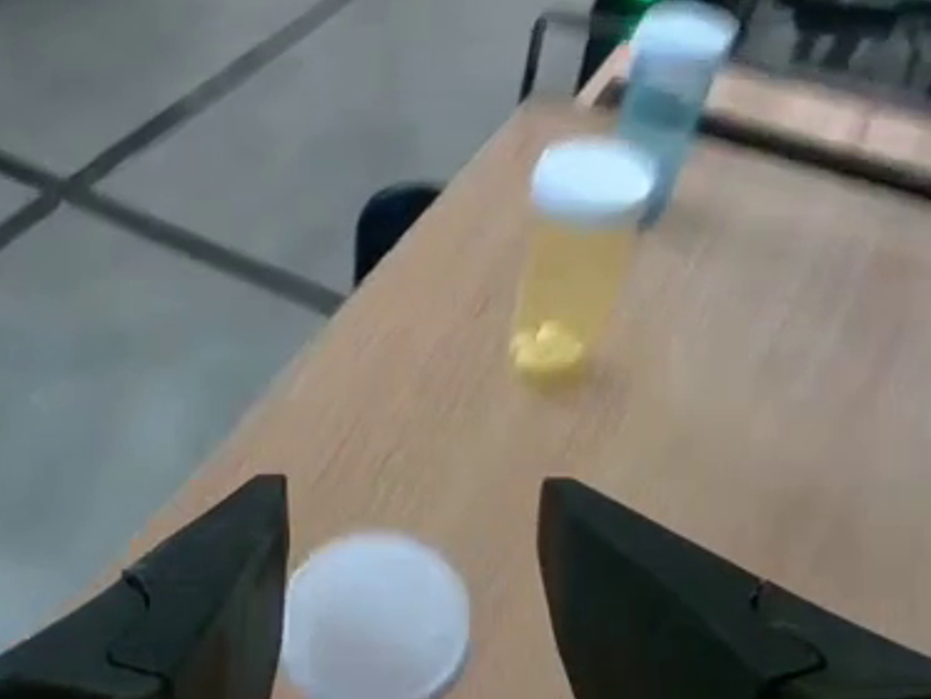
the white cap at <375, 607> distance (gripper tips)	1.5 centimeters
